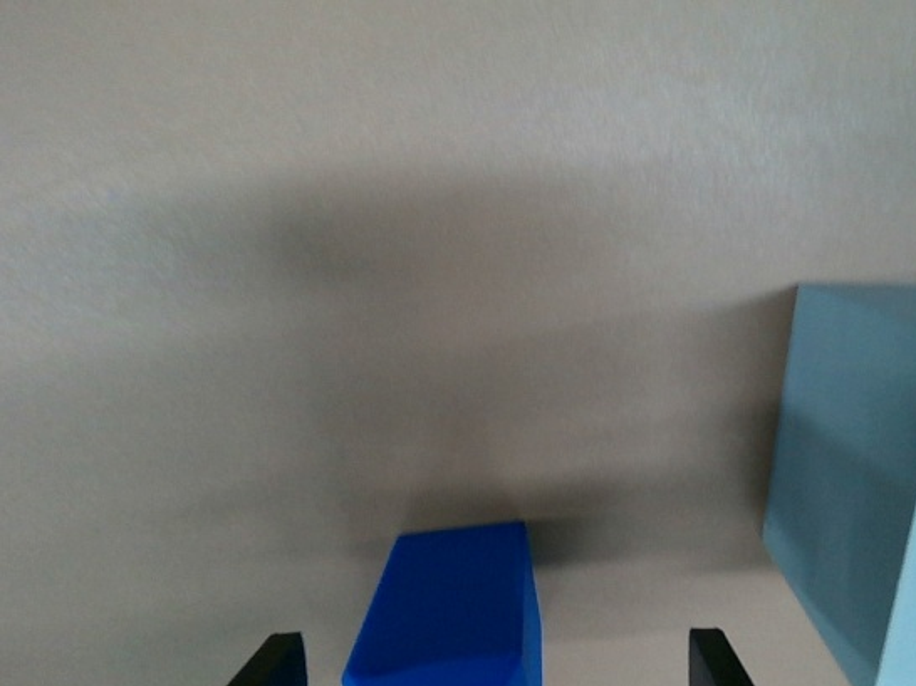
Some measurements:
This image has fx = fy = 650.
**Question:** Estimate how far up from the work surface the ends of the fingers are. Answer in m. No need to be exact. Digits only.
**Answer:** 0.07

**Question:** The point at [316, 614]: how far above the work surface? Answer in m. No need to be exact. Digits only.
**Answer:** 0.00

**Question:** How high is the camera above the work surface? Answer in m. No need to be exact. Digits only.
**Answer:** 0.20

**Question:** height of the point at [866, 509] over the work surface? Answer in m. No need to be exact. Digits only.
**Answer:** 0.06

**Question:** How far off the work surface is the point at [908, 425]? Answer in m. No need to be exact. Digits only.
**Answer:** 0.07

